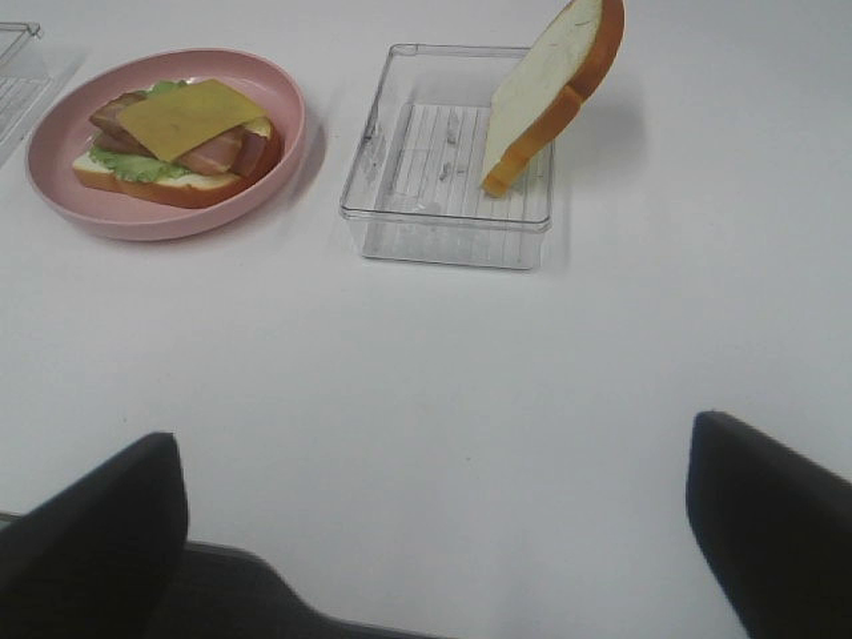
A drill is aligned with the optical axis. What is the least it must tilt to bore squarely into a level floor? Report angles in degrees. 36 deg
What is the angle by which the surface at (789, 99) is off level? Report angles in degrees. 0 deg
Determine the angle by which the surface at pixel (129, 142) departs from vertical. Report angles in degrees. 65 deg
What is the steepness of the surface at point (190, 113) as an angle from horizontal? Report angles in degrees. 8 deg
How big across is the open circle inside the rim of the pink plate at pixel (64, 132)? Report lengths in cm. 20 centimetres
